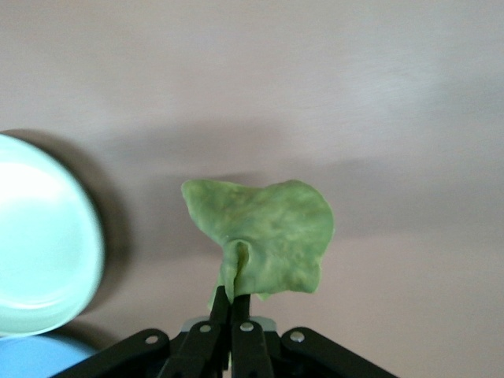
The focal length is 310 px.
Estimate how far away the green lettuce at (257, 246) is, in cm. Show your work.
Physical span ≈ 5.9 cm
Edge pixels: (257, 187), (257, 293)
Apparent span = 293 − 187 = 106 px
Distance from the camera = focal length × physical span / apparent span = 310 × 5.9 / 106 = 17.3 cm
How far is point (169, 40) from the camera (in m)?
0.256
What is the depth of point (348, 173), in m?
0.274
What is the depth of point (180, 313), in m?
0.316
